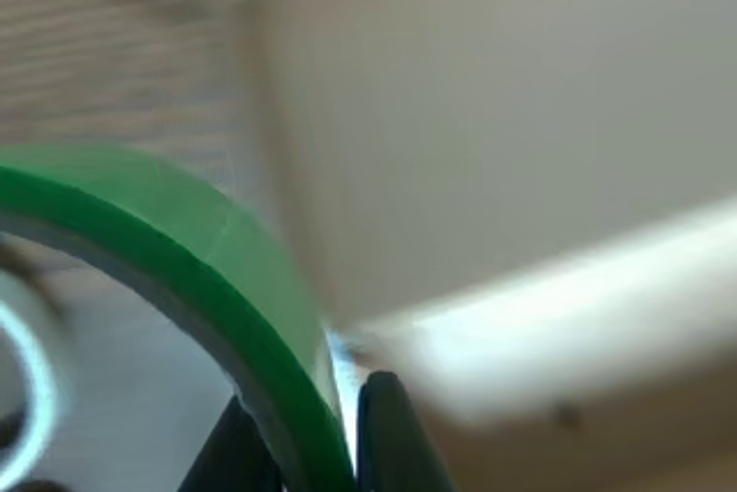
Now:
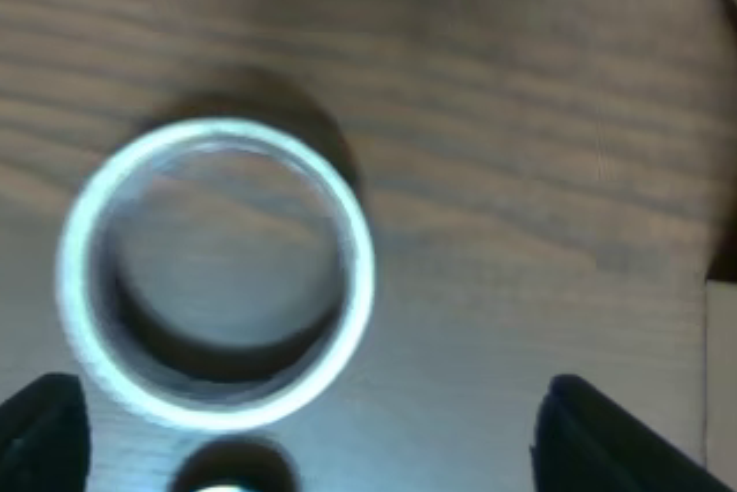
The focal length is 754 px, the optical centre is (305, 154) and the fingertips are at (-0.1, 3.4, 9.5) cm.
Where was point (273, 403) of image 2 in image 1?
[7, 470]
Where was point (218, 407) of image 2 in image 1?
out of view
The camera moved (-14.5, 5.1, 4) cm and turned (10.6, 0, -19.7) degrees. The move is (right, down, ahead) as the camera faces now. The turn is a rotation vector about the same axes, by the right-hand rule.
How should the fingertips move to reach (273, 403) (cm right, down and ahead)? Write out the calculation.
Same point in image 1: (7, 470)
Lens distortion: small
Without the rotation = (7, 470) rotated by (-10.6, 0, 19.7) degrees = (-141, 511)
Shift in x = -141 − 273 = -414 px
Pixels from centre = -141 − 305 = -446 px
Depth = (focal length × move right − pixels from centre × move ahead) ÷ shift = (754 × (-14.5) − (-446) × 4) ÷ (-414) = (-10933 − (-1784)) ÷ (-414) = -9149 ÷ (-414) = 22.1 cm
Right of the camera = (x − centre x) × depth ÷ focal length = (273 − 305) × 22.1 ÷ 754 = -0.9 cm
Down from the camera = (y − centre y) × depth ÷ focal length = (403 − 154) × 22.1 ÷ 754 = 7.3 cm
From the fingertips = (right, down, depth) − fingertips = (-0.9, 7.3, 22.1) − (-0.1, 3.4, 9.5) = (-0.8, 3.9, 12.6) cm
Would closing now pinch that exact spot? no
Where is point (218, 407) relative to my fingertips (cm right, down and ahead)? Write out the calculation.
Same point in image 1: out of view, so can't triangulate
Estimated depth ≈ 21.6 cm
Right of the camera = (x − centre x) × depth ÷ focal length = (218 − 305) × 21.6 ÷ 754 = -2.5 cm
Down from the camera = (y − centre y) × depth ÷ focal length = (407 − 154) × 21.6 ÷ 754 = 7.2 cm
From the fingertips = (right, down, depth) − fingertips = (-2.5, 7.2, 21.6) − (-0.1, 3.4, 9.5) = (-2.4, 3.8, 12.1) cm
Would closing now pinch that exact spot? no
